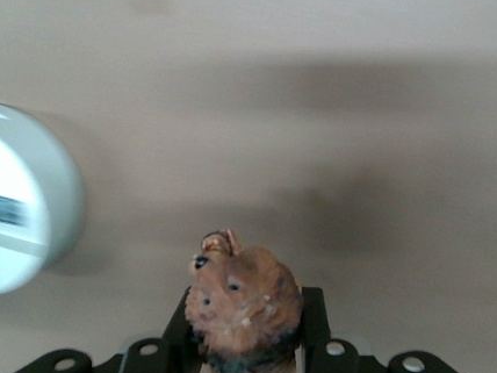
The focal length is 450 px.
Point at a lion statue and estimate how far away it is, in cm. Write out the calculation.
Pixel: (244, 307)
Opposite edges: (188, 323), (300, 323)
Apparent size = 300 − 188 = 112 px
Real size ≈ 3.2 cm
Depth = focal length × real size ÷ apparent size = 450 × 3.2 ÷ 112 = 12.9 cm
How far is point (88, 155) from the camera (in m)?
0.286
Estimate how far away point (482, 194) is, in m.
0.257
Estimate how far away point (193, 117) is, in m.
0.269
